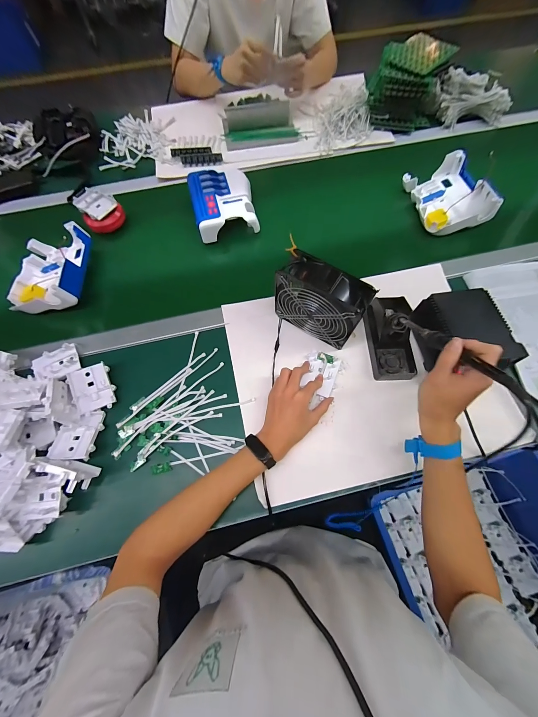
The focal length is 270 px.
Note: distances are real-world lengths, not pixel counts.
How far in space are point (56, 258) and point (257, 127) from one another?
0.617 metres

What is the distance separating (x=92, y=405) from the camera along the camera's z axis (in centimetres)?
47.6

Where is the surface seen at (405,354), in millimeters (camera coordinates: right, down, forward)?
(259, -8, 514)

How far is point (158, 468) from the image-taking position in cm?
44.8

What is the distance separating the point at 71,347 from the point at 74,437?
6.83 inches

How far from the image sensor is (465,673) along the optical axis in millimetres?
242

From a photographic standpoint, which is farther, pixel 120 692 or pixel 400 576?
pixel 400 576

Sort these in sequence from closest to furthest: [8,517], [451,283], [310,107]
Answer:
[8,517] < [451,283] < [310,107]

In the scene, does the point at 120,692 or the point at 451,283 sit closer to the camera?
the point at 120,692

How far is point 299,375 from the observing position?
459 millimetres

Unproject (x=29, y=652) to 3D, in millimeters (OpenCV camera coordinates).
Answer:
(-532, 654, 601)

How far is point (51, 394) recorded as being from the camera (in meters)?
0.431

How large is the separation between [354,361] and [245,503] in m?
0.317

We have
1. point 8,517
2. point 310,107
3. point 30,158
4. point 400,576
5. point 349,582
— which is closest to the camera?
point 349,582

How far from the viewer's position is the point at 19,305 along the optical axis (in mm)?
531

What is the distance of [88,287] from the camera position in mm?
600

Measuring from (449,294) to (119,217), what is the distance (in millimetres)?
708

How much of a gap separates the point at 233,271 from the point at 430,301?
1.492ft

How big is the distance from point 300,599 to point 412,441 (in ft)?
0.847

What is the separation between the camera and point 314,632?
9.76 inches

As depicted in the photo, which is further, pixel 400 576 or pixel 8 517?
pixel 400 576

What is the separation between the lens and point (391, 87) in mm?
698

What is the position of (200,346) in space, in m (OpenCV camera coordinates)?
(-0.133, -0.023, 0.529)
